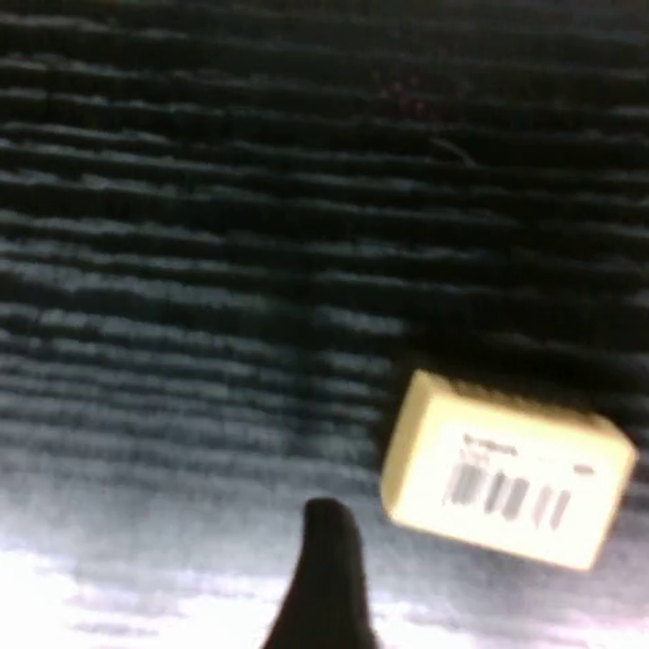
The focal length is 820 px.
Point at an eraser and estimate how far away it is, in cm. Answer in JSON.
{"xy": [510, 468], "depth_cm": 13.3}
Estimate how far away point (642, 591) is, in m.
0.16
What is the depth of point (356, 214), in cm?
13.6
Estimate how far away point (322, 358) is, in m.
0.14
